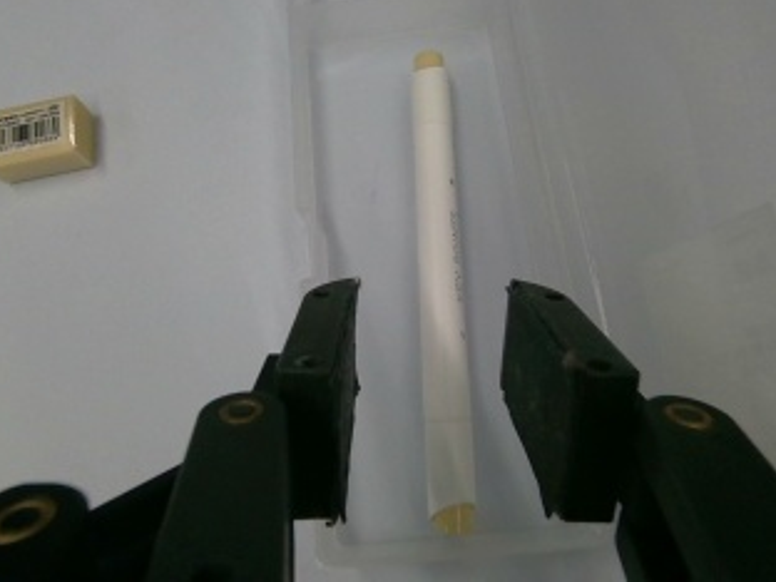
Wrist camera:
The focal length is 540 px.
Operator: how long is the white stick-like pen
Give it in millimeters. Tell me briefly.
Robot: Estimated 147 mm.
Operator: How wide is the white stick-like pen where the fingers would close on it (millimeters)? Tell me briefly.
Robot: Somewhere near 13 mm.
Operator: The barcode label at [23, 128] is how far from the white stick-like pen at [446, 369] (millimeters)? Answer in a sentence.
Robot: The distance is about 164 mm.
